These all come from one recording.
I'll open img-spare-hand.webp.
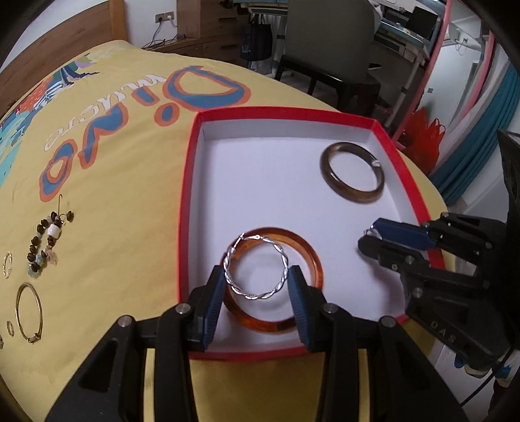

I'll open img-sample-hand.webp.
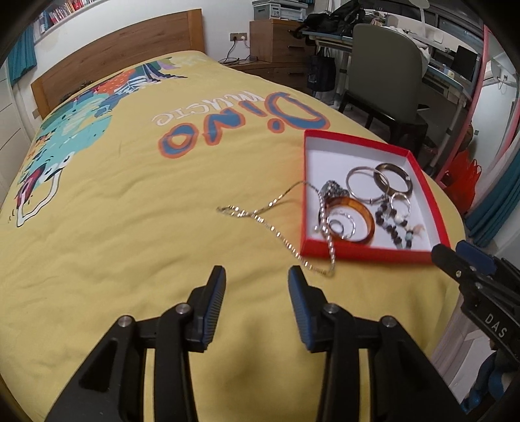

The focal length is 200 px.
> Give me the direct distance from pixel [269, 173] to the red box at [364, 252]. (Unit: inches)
It comes to 6.5 in.
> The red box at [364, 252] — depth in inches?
7.0 in, roughly.
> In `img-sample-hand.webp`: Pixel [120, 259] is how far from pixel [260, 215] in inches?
I get 7.1 in.
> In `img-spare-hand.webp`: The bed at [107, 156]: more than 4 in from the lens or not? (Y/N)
Y
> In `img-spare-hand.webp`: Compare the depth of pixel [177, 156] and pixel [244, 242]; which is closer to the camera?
Pixel [244, 242], it seems.
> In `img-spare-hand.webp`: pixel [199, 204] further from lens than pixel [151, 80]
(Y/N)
N
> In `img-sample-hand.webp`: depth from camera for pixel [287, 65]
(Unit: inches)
It's about 51.7 in away.
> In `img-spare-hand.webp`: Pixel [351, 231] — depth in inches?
6.2 in, roughly.
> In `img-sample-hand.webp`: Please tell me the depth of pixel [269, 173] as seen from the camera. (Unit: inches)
Somewhere near 10.8 in.
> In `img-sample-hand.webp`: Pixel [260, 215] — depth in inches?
It's 9.2 in away.
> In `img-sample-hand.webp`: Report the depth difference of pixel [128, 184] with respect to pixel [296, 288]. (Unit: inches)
Something like 6.7 in.
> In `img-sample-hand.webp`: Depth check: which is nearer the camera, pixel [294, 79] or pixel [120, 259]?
Pixel [120, 259], it seems.
